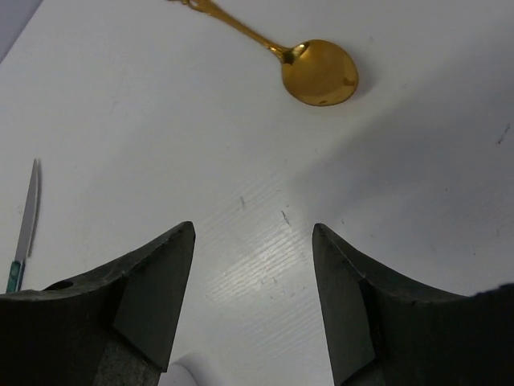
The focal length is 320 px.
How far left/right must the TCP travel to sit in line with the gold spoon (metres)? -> right: 0.042
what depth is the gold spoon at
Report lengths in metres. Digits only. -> 0.208
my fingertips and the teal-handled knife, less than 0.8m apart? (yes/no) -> Yes
